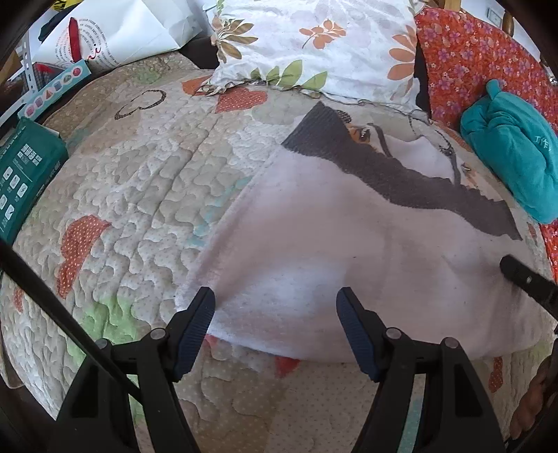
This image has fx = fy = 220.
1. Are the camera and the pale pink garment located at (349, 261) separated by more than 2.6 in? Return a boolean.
true
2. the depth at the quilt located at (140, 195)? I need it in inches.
7.0
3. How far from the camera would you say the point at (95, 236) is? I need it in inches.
5.8
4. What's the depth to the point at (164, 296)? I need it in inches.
5.4
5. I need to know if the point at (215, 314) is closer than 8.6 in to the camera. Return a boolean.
true
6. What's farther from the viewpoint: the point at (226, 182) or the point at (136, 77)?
point at (136, 77)
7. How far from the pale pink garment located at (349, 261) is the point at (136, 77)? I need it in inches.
23.4
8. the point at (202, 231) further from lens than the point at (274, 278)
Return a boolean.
true
